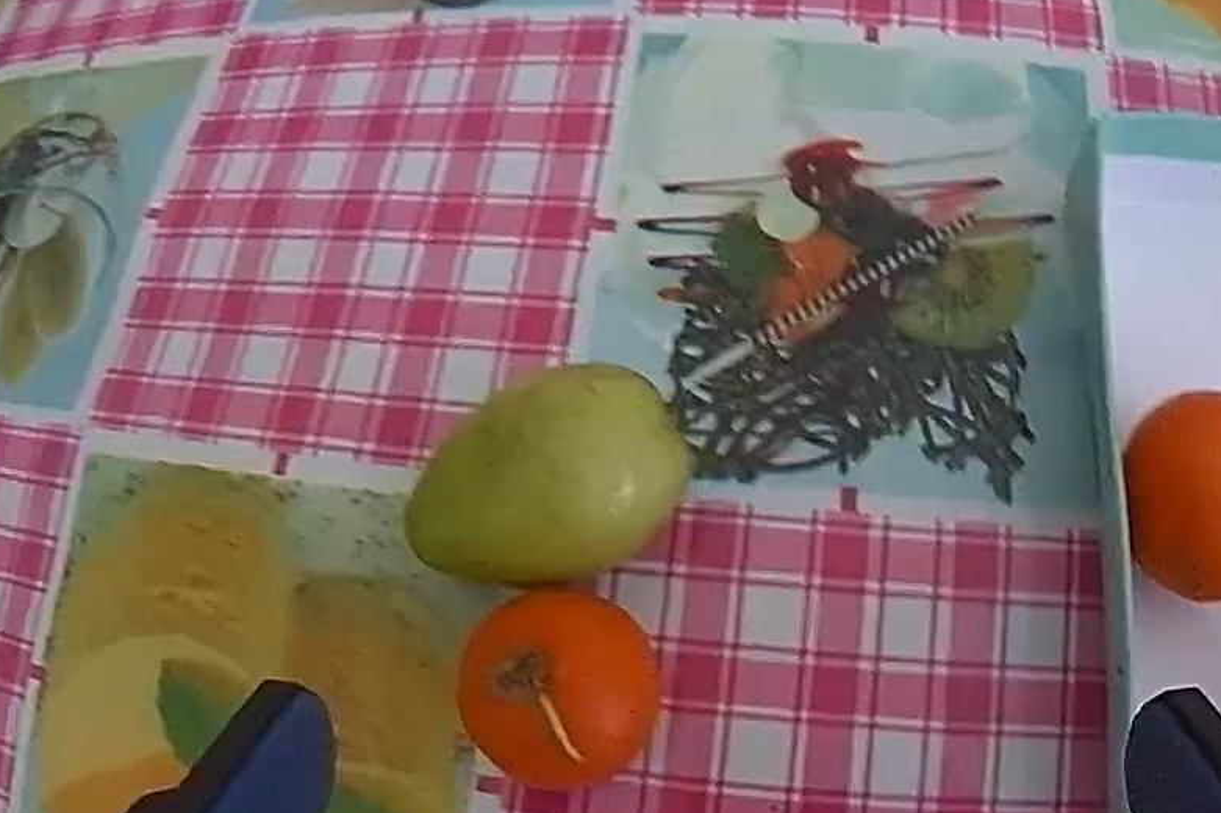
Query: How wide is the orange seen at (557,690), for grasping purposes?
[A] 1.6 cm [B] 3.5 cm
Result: [B]
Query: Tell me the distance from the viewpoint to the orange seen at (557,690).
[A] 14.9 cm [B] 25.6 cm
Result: [A]
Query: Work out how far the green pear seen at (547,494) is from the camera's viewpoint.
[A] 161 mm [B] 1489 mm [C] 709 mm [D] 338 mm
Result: [A]
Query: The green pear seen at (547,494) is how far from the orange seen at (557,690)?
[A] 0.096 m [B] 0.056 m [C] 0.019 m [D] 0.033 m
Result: [D]
